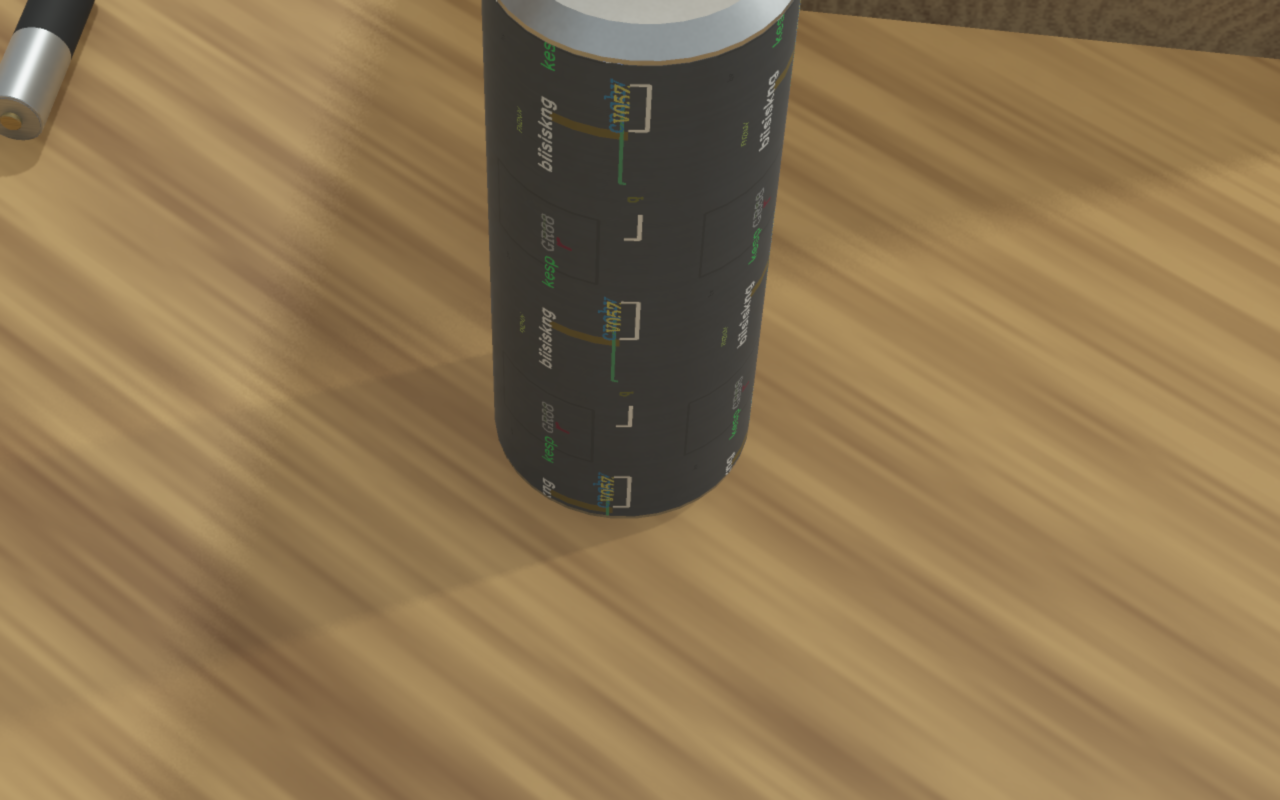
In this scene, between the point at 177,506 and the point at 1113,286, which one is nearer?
the point at 177,506

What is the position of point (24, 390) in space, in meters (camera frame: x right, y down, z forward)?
(-0.130, -0.002, 0.460)

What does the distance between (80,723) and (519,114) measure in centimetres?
14.7

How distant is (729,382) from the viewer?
1.376ft

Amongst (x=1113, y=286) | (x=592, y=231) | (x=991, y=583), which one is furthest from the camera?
(x=1113, y=286)

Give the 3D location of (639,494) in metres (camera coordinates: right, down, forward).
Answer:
(0.000, 0.019, 0.434)

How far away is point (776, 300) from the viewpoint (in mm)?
482

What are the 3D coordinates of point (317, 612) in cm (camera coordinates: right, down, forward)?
(-6.3, 4.2, 42.9)

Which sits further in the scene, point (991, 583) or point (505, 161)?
point (991, 583)

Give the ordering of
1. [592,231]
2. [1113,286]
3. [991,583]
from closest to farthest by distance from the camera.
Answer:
[592,231] < [991,583] < [1113,286]

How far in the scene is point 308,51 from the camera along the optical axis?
1.723ft

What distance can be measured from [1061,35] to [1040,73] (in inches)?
0.57

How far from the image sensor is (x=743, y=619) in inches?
17.00

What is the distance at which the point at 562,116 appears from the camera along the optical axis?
0.355 meters

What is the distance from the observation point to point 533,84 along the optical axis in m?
0.354

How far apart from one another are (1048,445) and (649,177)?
0.138 meters

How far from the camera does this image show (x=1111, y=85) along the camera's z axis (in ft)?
1.730

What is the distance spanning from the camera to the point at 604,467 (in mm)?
427

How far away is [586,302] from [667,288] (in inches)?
0.59

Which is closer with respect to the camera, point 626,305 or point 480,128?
point 626,305

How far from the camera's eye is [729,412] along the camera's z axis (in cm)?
42.8

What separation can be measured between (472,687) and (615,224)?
10.2 cm

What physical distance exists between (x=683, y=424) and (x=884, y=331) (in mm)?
77
